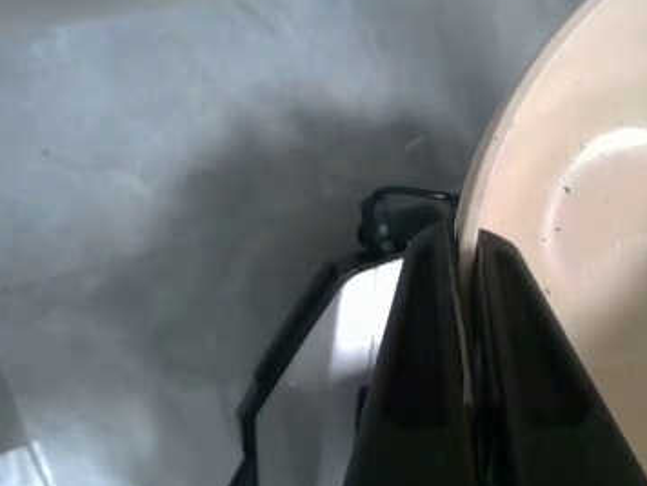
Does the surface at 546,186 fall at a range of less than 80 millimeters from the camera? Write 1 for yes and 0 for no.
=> 0
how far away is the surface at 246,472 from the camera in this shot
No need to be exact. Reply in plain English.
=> That's 500 millimeters.
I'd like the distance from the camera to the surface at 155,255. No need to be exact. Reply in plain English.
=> That's 654 millimeters.
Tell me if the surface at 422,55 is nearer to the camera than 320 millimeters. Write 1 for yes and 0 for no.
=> 0
